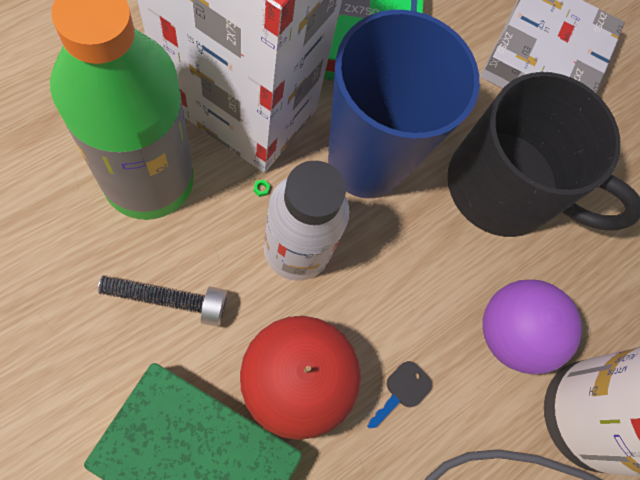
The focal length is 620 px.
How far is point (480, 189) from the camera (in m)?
0.385
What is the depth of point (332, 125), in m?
0.361
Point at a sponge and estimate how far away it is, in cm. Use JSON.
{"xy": [186, 438], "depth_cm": 32.9}
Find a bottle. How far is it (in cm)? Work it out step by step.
Location: (122, 107)
Endpoints: (62, 116), (180, 97)
Span in the image = sqrt((180 - 62)^2 + (116 - 97)^2) = 120 px
True span ≈ 5.4 cm
Depth = focal length * true span / span in the image = 620 * 5.4 / 120 = 27.9 cm
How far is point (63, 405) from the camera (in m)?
0.353
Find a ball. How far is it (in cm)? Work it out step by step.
Location: (532, 326)
Endpoints: (497, 291), (567, 361)
Span in the image = sqrt((567 - 497)^2 + (361 - 291)^2) = 99 px
True span ≈ 5.5 cm
Depth = focal length * true span / span in the image = 620 * 5.5 / 99 = 34.4 cm
